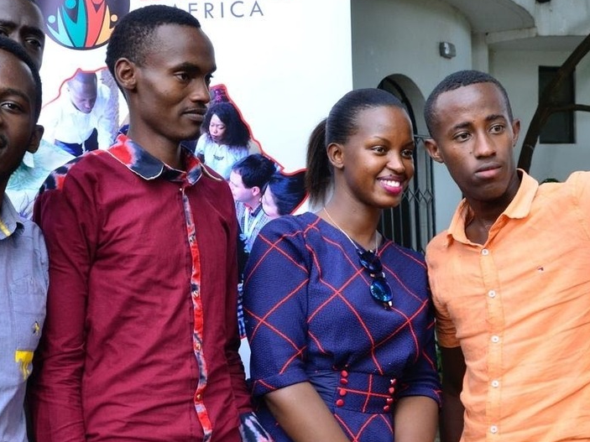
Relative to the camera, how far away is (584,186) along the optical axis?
248cm

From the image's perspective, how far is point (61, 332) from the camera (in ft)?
6.97

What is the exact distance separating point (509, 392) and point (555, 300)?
245 mm

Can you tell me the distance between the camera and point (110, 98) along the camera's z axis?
3511 mm

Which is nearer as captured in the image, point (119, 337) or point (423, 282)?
point (119, 337)

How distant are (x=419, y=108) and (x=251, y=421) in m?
7.39

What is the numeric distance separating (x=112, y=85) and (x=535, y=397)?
1891mm

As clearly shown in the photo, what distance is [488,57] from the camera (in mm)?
11637

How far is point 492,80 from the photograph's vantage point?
2565 millimetres

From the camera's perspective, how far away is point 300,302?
2.39m

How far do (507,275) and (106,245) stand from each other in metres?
0.98

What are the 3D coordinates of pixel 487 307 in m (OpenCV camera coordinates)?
(0.47, 0.21, 2.46)

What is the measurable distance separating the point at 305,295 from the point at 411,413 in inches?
15.7

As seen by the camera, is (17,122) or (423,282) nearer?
(17,122)

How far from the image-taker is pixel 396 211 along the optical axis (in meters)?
8.72

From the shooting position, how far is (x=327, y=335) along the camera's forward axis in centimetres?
237

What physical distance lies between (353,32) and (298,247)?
20.1 ft

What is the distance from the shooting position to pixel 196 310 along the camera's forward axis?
88.0 inches

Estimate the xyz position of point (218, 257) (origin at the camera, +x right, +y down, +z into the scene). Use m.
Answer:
(-0.18, 0.08, 2.32)

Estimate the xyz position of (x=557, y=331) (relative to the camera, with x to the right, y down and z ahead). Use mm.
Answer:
(626, 265, 2414)
